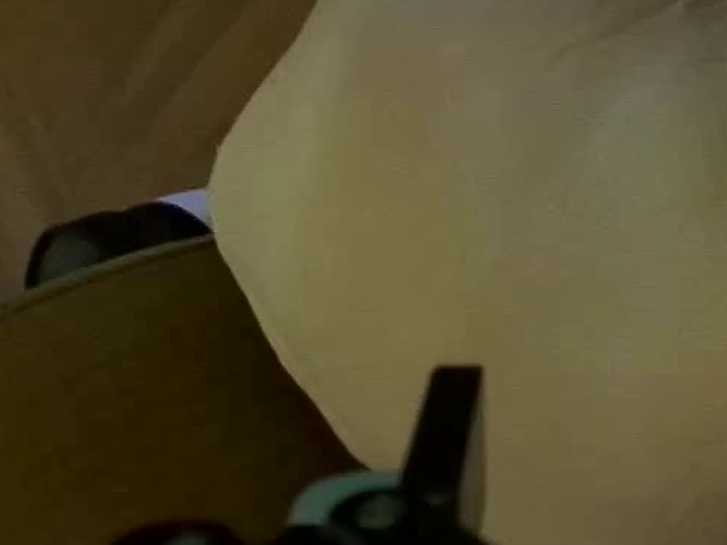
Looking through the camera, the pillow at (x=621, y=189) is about 51 centimetres away.
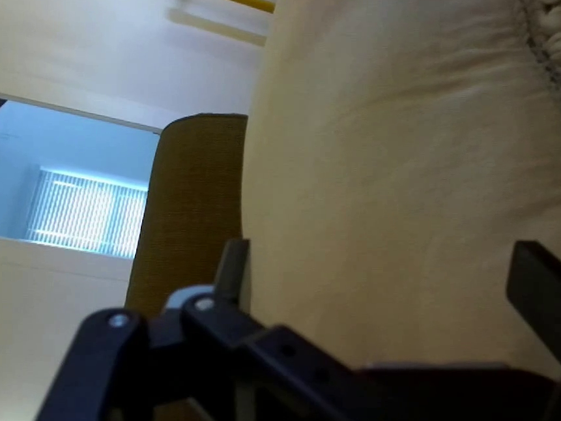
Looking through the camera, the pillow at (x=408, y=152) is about 23 centimetres away.
